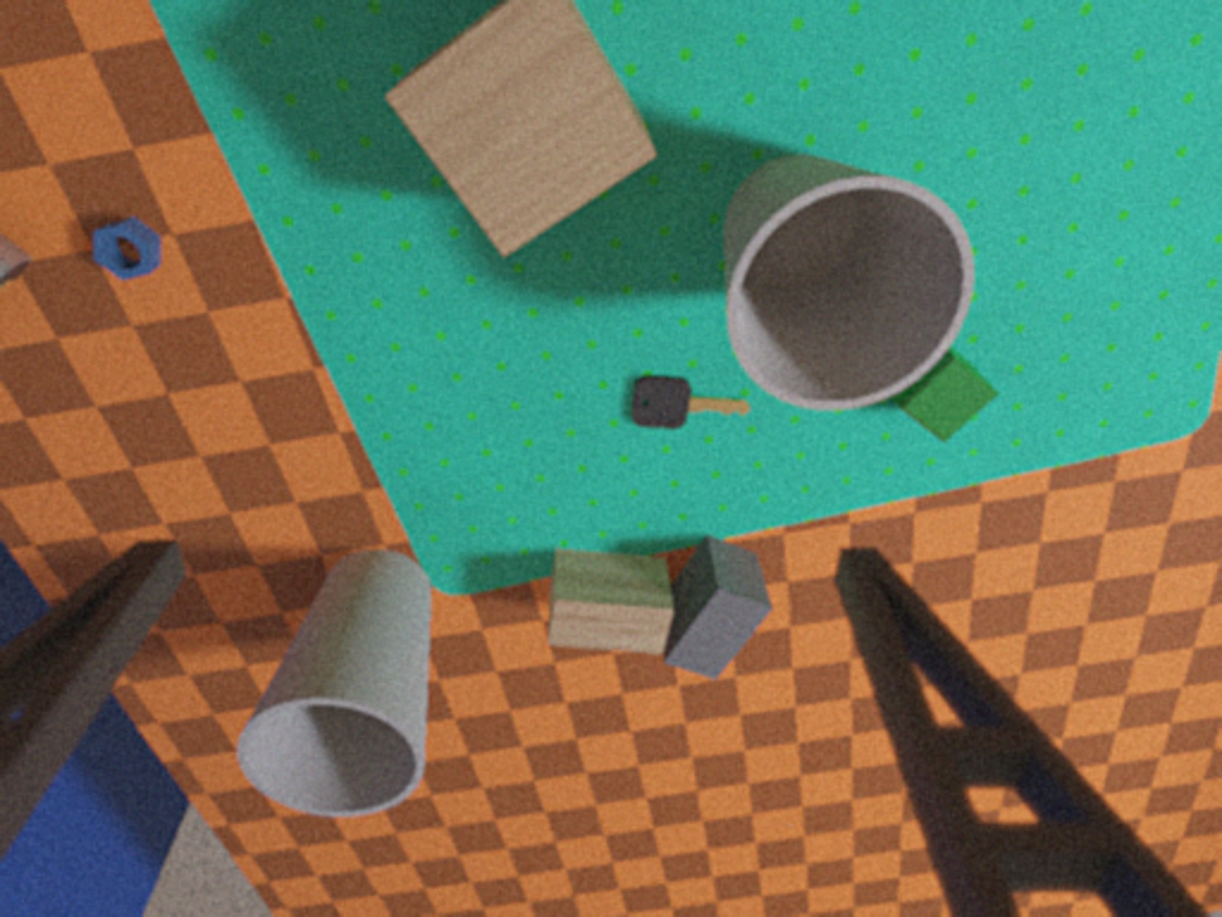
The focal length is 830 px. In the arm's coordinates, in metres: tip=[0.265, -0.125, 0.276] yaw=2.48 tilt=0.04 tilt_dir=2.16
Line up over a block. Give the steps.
Block: at (523, 118)
Where the gripper would land: (545, 166)
Gap right in the picture ≈ -0.006 m
Gap up in the picture ≈ 0.013 m
Picture right, in the arm's axes = (cos(yaw), sin(yaw)) = (cos(2.48), sin(2.48)) = (-0.789, 0.614)
Picture up, in the arm's axes = (-sin(yaw), cos(yaw)) = (-0.614, -0.789)
Move = gap right · picture right + gap up · picture up = -0.006 · (-0.789, 0.614) + 0.013 · (-0.614, -0.789) = (-0.003, -0.014) m
Target = tip + move = (0.265, -0.125) + (-0.003, -0.014) = (0.262, -0.139) m
Distance to move = √((-0.003)² + (-0.014)²) = 0.014 m
Already lined up (within 0.02 m)? 0.014 < 0.02, so yes
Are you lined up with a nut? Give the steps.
Nut: at (118, 259)
Where the gripper would land: (545, 166)
Gap right in the picture ≈ -0.162 m
Gap up in the picture ≈ -0.048 m
Picture right, in the arm's axes = (cos(yaw), sin(yaw)) = (cos(2.48), sin(2.48)) = (-0.789, 0.614)
Picture up, in the arm's axes = (-sin(yaw), cos(yaw)) = (-0.614, -0.789)
Move = gap right · picture right + gap up · picture up = -0.162 · (-0.789, 0.614) + (-0.048) · (-0.614, -0.789) = (0.157, -0.062) m
Target = tip + move = (0.265, -0.125) + (0.157, -0.062) = (0.422, -0.187) m
Distance to move = √(0.157² + (-0.062)²) = 0.169 m
Lined up (within 0.02 m)? 0.169 ≥ 0.02, so no
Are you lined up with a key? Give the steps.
Key: at (674, 402)
Where the gripper would land: (545, 166)
Gap right in the picture ≈ 0.050 m
Gap up in the picture ≈ -0.110 m
Picture right, in the arm's axes = (cos(yaw), sin(yaw)) = (cos(2.48), sin(2.48)) = (-0.789, 0.614)
Picture up, in the arm's axes = (-sin(yaw), cos(yaw)) = (-0.614, -0.789)
Move = gap right · picture right + gap up · picture up = 0.050 · (-0.789, 0.614) + (-0.110) · (-0.614, -0.789) = (0.028, 0.117) m
Target = tip + move = (0.265, -0.125) + (0.028, 0.117) = (0.293, -0.008) m
Distance to move = √(0.028² + 0.117²) = 0.120 m
Lined up (within 0.02 m)? 0.120 ≥ 0.02, so no
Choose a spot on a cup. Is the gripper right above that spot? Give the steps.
Cup: at (841, 280)
Where the gripper would land: (545, 166)
Gap right in the picture ≈ 0.110 m
Gap up in the picture ≈ -0.052 m
Picture right, in the arm's axes = (cos(yaw), sin(yaw)) = (cos(2.48), sin(2.48)) = (-0.789, 0.614)
Picture up, in the arm's axes = (-sin(yaw), cos(yaw)) = (-0.614, -0.789)
Move = gap right · picture right + gap up · picture up = 0.110 · (-0.789, 0.614) + (-0.052) · (-0.614, -0.789) = (-0.055, 0.109) m
Target = tip + move = (0.265, -0.125) + (-0.055, 0.109) = (0.210, -0.016) m
Distance to move = √((-0.055)² + 0.109²) = 0.122 m
Lined up (within 0.02 m)? 0.122 ≥ 0.02, so no
